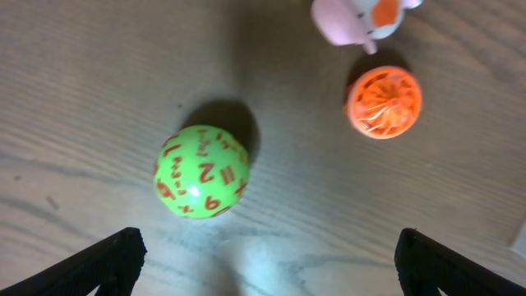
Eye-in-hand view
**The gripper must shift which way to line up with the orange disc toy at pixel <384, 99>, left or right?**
right

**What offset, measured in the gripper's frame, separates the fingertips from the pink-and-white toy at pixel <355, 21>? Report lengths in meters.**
right 0.056 meters, up 0.070 meters, forward 0.109 meters

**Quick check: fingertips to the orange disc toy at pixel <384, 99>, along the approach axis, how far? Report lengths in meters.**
0.113 meters

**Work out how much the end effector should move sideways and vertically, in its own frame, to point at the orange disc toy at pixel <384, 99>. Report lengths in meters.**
right 0.085 meters, up 0.021 meters

